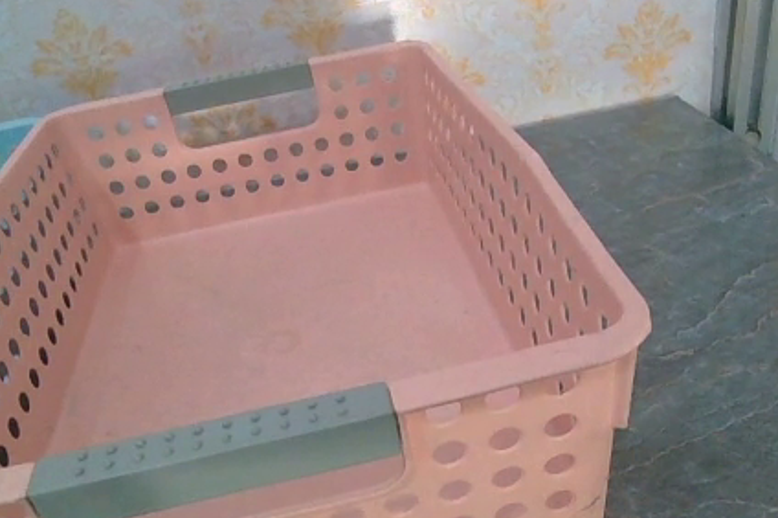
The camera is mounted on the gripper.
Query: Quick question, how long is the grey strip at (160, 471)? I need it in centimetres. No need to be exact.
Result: 8 cm end to end.
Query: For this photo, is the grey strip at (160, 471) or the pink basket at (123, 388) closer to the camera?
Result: It's the grey strip.
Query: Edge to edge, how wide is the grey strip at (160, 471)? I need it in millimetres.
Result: Best guess: 16 mm.
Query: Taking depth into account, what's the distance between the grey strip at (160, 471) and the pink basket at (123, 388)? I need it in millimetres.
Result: roughly 173 mm
